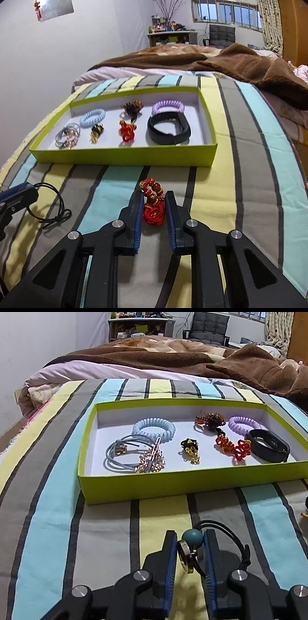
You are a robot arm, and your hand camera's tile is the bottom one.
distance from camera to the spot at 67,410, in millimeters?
325 mm
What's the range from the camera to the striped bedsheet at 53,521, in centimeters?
16.2 cm
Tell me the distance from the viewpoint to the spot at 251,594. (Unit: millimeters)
57 mm
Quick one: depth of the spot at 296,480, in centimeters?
20.9 cm
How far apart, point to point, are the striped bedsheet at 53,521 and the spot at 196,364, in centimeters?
77.8 cm
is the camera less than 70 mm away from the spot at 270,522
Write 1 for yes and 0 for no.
0
